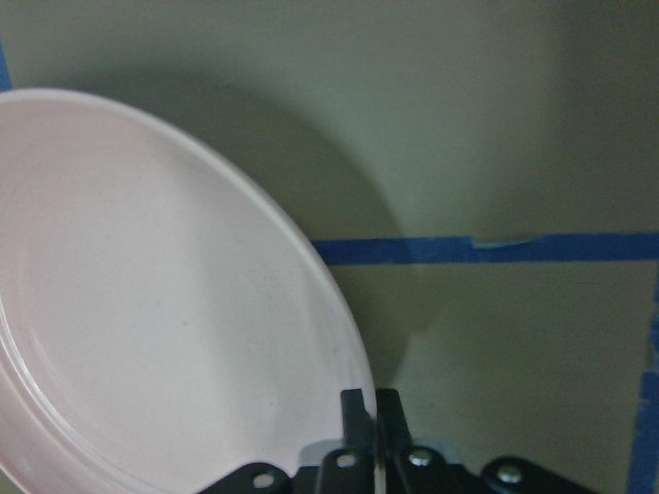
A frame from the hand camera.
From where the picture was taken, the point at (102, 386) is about 0.212 m away.
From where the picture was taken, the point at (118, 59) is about 0.173 m away.
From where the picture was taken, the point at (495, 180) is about 0.160 m away.
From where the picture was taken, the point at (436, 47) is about 0.151 m away.
